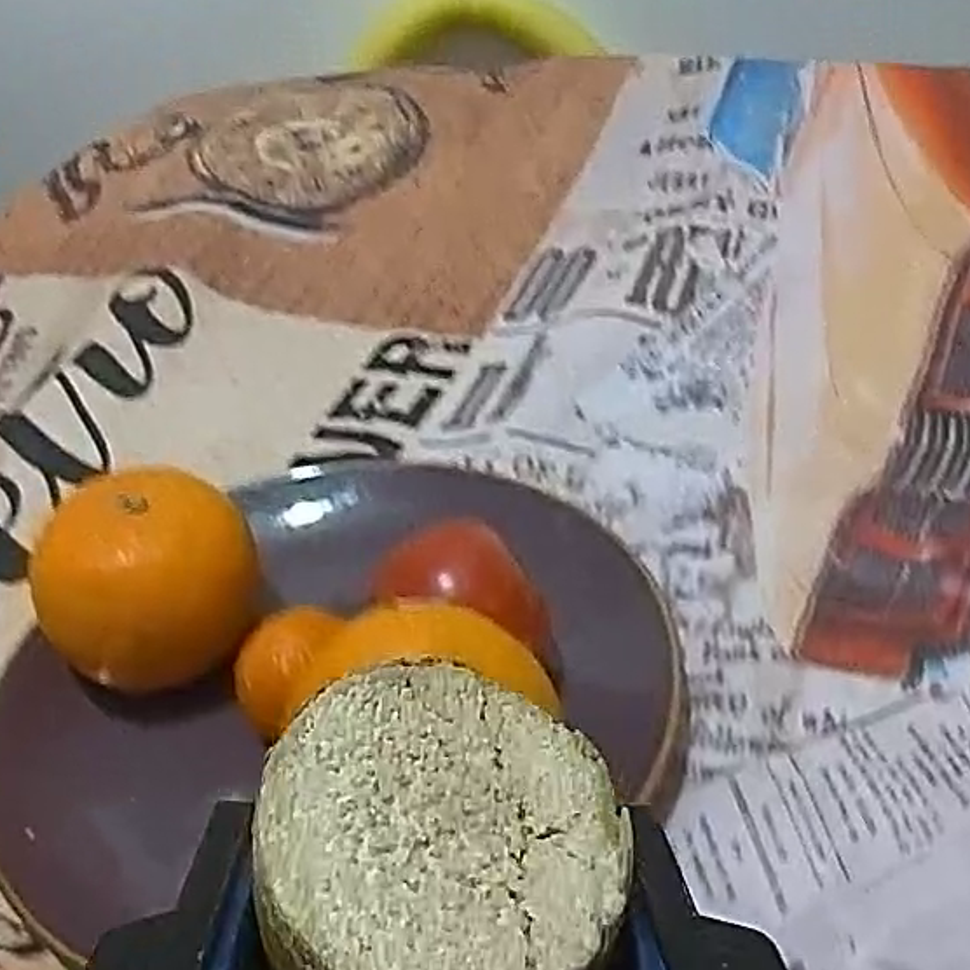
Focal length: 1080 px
After trading the spots of the small orange at 140,566 and the red fruit at 459,559, which way would the red fruit at 459,559 have moved in the picture, left or right?
Left.
Mirror the photo across its vertical centre line. From the small orange at 140,566, which way is the red fruit at 459,559 now, right or left?
Left.
